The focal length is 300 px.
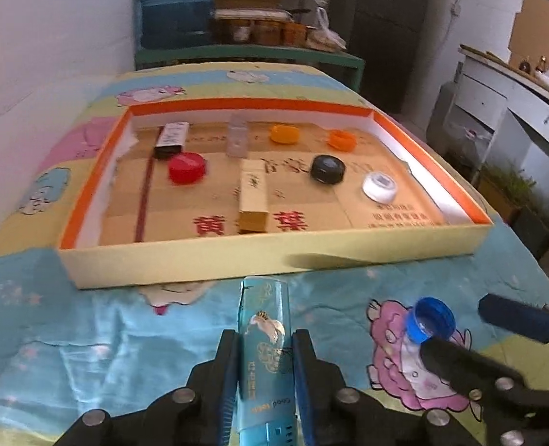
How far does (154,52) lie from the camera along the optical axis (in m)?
0.803

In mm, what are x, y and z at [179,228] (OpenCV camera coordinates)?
(-62, 3, 190)

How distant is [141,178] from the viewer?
0.223m

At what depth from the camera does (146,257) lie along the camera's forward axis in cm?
13.9

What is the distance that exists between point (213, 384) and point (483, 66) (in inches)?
60.86

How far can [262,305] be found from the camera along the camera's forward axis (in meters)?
0.124

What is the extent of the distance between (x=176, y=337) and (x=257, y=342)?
0.153 ft

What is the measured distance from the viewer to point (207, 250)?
0.144 metres

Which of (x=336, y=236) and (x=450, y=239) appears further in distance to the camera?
(x=450, y=239)

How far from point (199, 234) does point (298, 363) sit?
117mm

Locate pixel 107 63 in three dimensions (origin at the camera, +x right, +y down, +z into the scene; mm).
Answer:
(-355, -362, 510)

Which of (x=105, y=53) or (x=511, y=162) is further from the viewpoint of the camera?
(x=511, y=162)

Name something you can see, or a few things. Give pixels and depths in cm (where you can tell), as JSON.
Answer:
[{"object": "slim printed box", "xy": [265, 368], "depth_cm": 10.5}, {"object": "black cap", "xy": [328, 168], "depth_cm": 24.2}, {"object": "shallow orange-rimmed cardboard tray", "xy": [270, 270]}, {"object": "white cap", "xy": [379, 184], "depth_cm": 23.7}, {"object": "black-and-white box", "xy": [173, 140], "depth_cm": 25.2}, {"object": "red cap", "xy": [187, 168], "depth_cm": 21.8}]

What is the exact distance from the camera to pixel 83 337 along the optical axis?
12.2cm

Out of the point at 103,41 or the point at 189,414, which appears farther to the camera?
the point at 103,41

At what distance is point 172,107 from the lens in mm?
302

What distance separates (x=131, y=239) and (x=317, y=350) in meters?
0.133

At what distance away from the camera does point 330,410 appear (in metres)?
0.070
